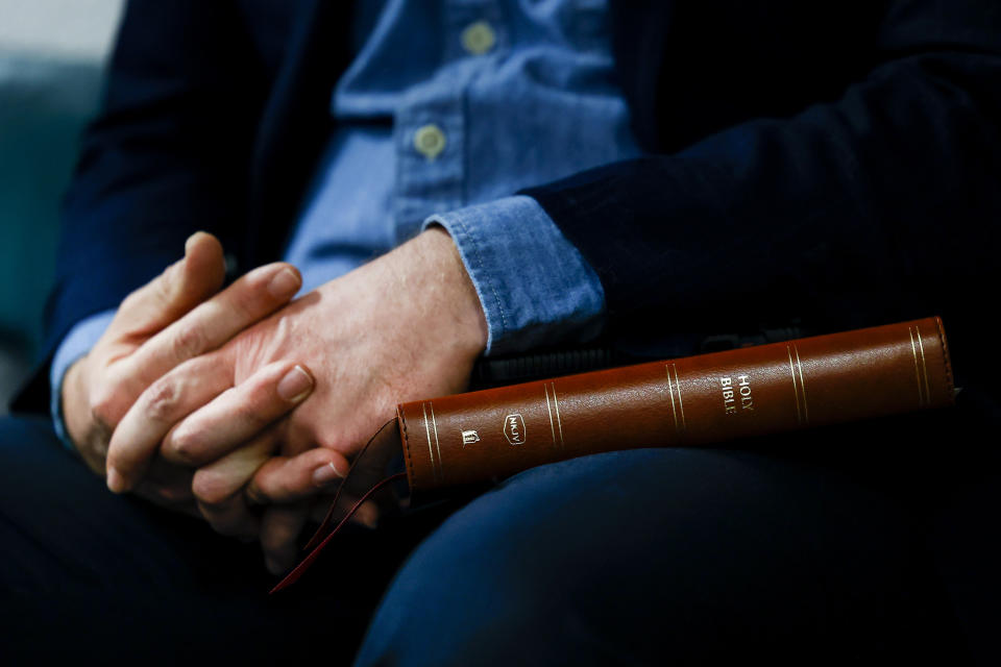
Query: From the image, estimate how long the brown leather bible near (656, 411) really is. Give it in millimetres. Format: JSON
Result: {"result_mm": 235}
